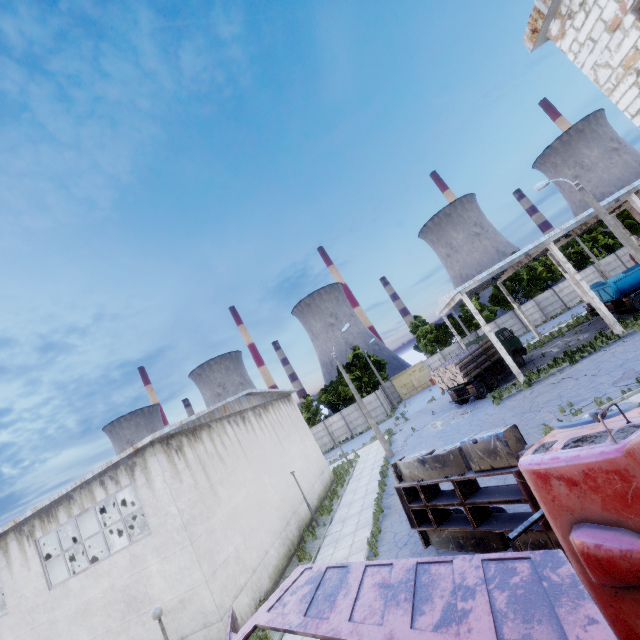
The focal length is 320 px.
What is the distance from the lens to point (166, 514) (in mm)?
12094

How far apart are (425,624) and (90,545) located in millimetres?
73754

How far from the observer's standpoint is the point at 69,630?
12625 mm

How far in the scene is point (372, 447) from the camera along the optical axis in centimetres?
3058

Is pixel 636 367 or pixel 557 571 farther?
pixel 636 367

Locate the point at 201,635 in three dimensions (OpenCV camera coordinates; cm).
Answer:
(-417, 1110, 1126)

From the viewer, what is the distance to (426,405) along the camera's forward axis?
35.8 meters

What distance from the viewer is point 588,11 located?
22.5 feet

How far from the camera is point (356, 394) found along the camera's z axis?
25.0m

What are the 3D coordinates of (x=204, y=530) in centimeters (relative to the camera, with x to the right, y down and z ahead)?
(-454, 827, 1257)

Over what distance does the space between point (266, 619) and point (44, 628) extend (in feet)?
46.8

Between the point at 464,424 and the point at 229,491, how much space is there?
15621mm

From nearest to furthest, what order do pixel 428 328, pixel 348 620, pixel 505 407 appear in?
pixel 348 620 → pixel 505 407 → pixel 428 328

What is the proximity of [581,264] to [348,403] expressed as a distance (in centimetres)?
4180

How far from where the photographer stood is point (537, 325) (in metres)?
46.1

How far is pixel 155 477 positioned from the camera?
12.4 metres

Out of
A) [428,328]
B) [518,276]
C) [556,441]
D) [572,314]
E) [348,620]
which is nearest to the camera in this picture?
[348,620]

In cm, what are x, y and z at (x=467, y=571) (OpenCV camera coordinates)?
(195, 333, 424)

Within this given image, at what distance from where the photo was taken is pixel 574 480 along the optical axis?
16.9ft

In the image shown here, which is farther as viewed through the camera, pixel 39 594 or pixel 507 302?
pixel 507 302

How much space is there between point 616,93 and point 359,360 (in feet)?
149

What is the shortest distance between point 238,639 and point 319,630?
204cm
